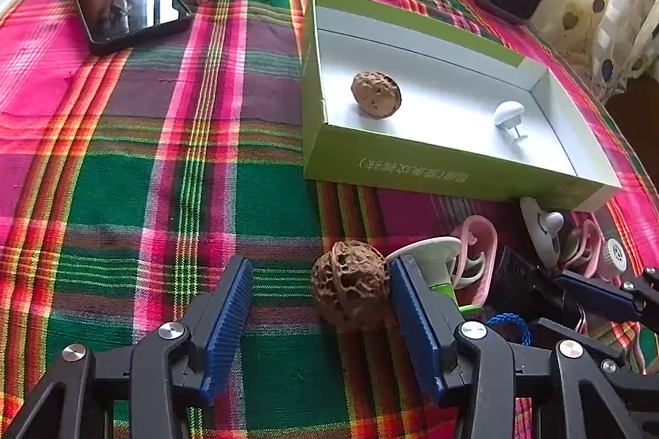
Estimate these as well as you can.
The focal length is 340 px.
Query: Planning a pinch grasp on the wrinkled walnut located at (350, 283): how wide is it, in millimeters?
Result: Close to 28 mm.
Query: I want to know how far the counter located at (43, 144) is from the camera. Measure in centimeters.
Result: The camera is 13.0 cm from the counter located at (43, 144).
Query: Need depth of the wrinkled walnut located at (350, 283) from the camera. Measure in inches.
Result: 4.5 in or so.
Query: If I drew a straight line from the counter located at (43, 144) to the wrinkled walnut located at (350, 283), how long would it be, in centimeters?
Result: Roughly 16.0 cm.
